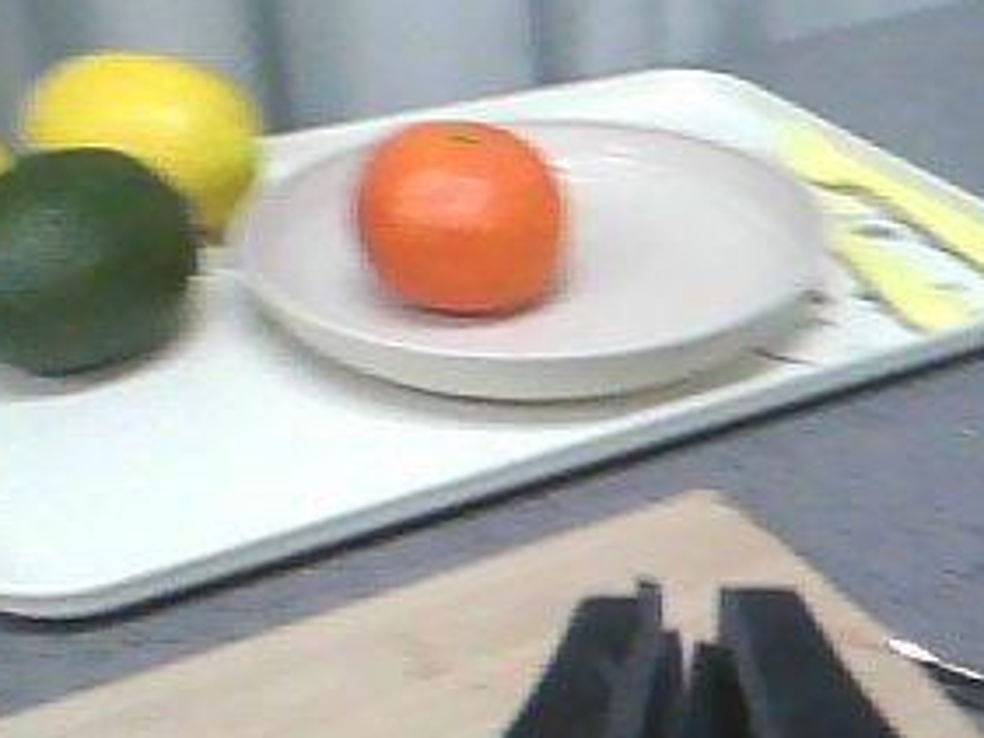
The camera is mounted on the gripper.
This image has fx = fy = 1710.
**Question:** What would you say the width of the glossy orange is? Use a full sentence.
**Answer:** The breadth of the glossy orange is about 2.5 inches.

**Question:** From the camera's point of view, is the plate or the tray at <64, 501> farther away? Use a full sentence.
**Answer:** Comparing the plate and the tray at <64, 501>, the more distant object is the plate.

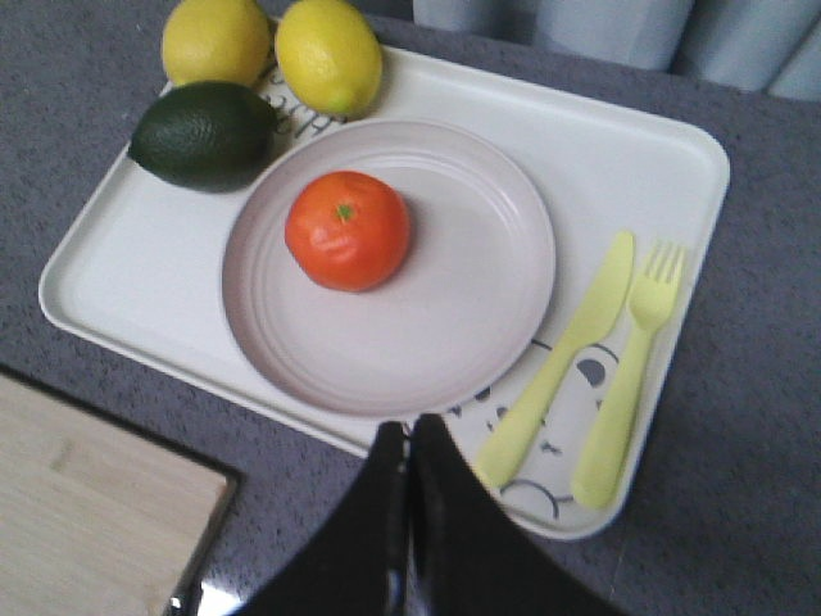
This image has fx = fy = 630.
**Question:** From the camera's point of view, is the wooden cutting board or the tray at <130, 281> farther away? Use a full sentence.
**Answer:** Comparing the wooden cutting board and the tray at <130, 281>, the more distant object is the tray.

